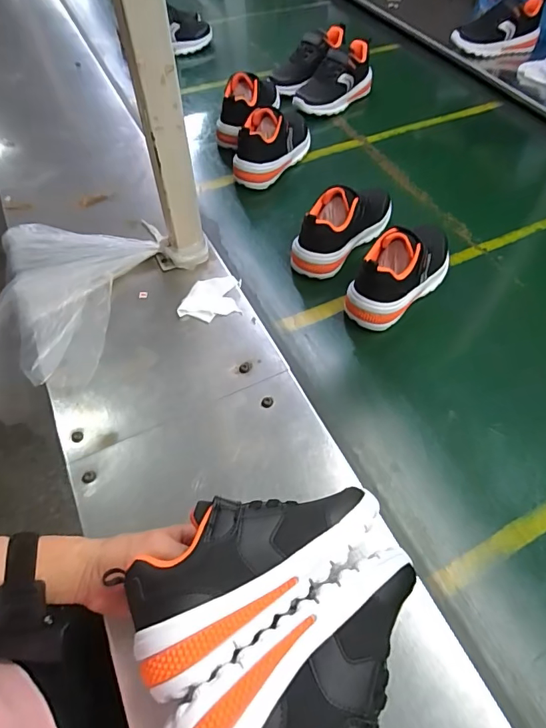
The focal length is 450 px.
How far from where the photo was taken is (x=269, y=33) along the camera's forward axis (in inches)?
58.41

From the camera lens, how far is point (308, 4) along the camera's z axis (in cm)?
142.5

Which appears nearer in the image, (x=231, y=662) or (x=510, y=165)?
(x=231, y=662)

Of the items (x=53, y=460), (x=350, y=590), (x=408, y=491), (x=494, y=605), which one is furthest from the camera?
(x=53, y=460)

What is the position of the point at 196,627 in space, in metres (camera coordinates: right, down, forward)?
(-0.051, 0.174, 0.299)

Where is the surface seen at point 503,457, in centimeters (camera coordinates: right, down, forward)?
(27.0, 11.0, 52.0)

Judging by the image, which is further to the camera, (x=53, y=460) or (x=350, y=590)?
(x=53, y=460)

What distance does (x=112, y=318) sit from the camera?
0.60 meters

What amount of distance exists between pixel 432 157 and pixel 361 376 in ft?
2.73

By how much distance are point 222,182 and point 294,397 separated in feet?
1.67

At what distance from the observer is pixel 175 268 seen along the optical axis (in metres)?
0.66

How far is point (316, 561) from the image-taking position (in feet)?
1.11

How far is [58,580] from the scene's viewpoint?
0.36 meters

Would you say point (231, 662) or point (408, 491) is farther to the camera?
point (408, 491)

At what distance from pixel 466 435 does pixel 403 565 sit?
0.763ft

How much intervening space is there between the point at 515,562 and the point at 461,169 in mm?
1005

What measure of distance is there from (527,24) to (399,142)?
402 millimetres

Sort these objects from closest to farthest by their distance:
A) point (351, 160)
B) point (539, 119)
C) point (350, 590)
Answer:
point (350, 590) → point (351, 160) → point (539, 119)

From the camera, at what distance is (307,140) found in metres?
0.88

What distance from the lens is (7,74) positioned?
40.66 inches

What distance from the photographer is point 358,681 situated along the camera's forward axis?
0.985 feet

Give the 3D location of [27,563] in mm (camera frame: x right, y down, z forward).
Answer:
(-193, 157, 357)

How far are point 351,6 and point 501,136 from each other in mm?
754
